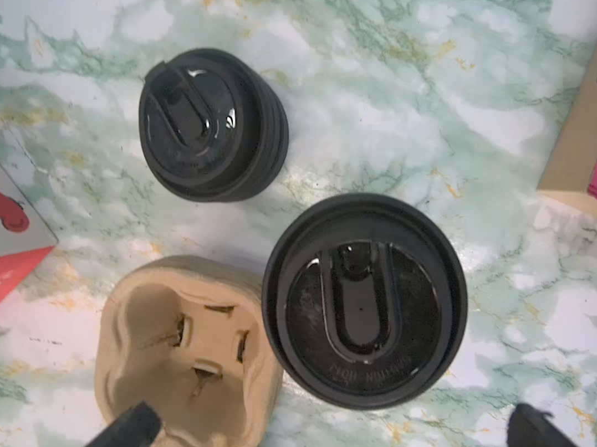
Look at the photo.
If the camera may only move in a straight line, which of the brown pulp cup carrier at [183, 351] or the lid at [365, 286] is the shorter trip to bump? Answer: The lid.
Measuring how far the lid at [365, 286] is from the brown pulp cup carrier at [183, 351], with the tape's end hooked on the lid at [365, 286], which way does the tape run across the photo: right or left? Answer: Left.
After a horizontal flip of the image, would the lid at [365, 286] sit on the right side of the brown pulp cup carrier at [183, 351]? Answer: No.
